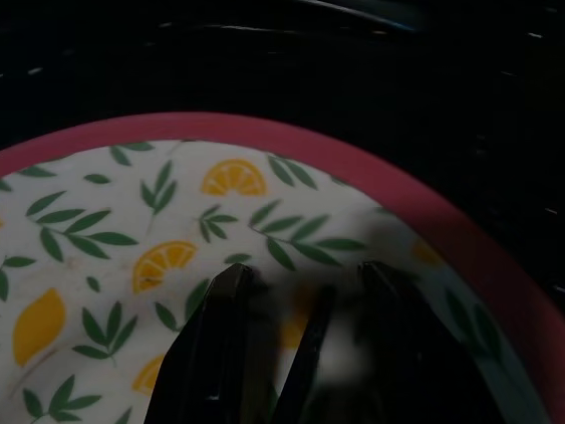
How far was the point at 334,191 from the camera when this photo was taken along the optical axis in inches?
4.49

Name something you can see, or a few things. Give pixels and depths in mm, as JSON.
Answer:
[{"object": "plate", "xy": [97, 232], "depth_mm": 119}]

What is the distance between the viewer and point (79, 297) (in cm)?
11.3

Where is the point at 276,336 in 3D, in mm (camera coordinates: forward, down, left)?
(107, 33, 2)

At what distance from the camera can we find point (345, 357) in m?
0.10

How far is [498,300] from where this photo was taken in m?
0.10

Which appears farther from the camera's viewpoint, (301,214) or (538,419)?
(301,214)

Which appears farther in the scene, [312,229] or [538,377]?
[312,229]

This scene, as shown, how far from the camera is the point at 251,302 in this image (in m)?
0.11

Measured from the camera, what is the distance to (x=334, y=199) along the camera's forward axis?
0.372 feet

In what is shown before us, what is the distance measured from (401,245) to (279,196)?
0.04 m

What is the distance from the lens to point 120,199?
0.12 meters

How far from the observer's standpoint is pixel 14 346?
110 millimetres

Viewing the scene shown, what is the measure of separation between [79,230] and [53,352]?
0.04 meters

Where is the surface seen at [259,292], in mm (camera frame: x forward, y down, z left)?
(111, 22, 6)

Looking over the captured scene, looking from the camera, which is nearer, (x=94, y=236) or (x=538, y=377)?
(x=538, y=377)

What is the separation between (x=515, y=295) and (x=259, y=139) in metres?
0.08

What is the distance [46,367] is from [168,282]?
0.04m
